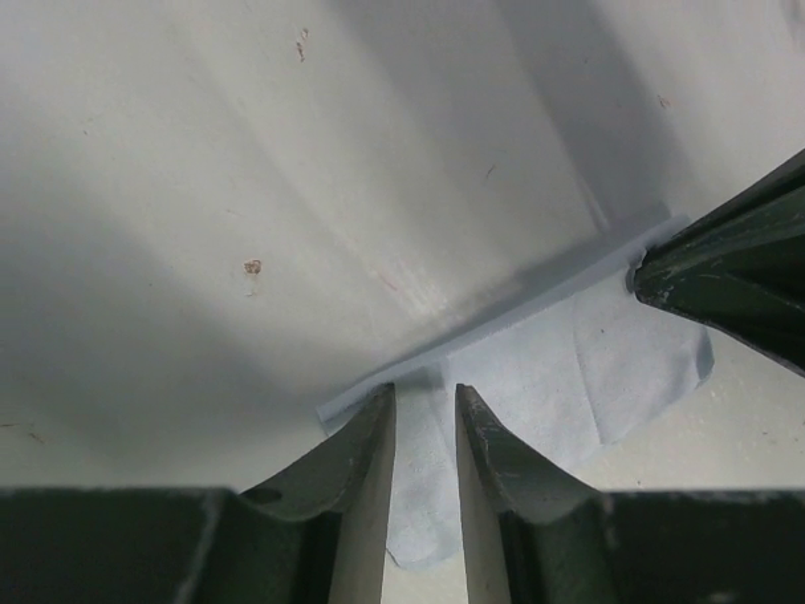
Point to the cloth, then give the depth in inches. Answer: column 585, row 378, 7 inches
